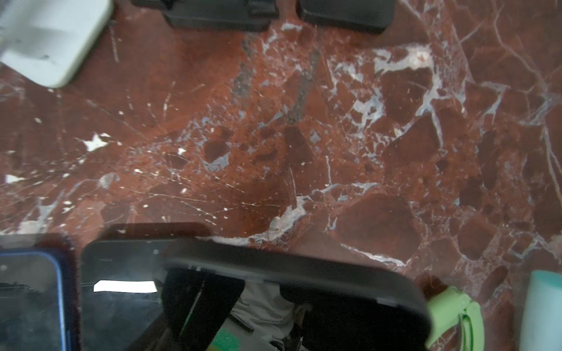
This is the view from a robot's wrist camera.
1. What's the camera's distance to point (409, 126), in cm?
15.6 centimeters
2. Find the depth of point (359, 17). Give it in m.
0.140 meters
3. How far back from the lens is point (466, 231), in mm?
168 millimeters
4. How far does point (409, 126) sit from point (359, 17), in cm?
8.4 centimeters
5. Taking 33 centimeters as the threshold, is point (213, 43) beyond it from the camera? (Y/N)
N
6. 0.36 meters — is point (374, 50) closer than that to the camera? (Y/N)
Y
